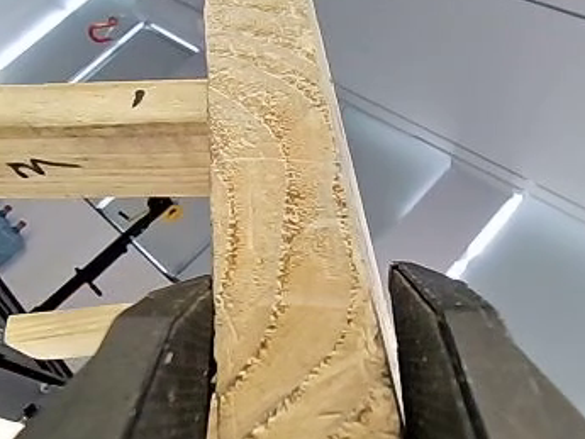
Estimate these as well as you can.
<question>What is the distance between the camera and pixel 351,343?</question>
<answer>about 3.1 inches</answer>
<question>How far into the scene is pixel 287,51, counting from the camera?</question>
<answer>about 4.8 inches</answer>
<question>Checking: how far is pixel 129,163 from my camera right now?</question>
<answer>about 6.3 inches</answer>
